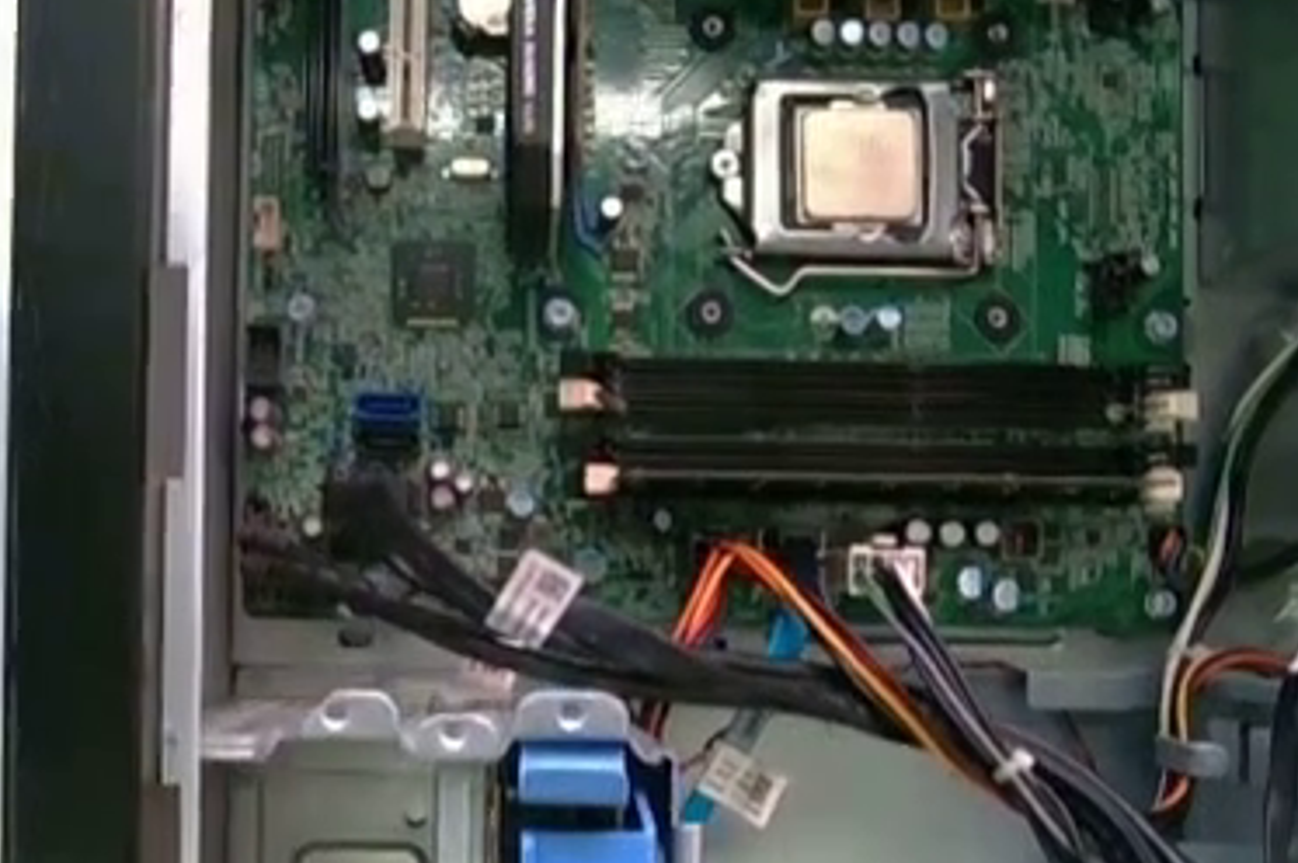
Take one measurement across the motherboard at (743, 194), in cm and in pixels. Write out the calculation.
True span ~ 24.3 cm
Edge pixels: (252, 194), (1184, 194)
Apparent span = 1184 - 252 = 932 px
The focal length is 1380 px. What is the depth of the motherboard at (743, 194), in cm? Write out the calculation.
Distance from the camera = focal length * true span / apparent span = 1380 * 24.3 / 932 = 36.0 cm
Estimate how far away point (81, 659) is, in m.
0.19
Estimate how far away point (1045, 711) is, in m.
0.36
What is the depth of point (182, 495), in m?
0.20
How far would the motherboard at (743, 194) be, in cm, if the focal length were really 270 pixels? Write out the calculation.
Distance from the camera = focal length * true span / apparent span = 270 * 24.3 / 932 = 7.0 cm
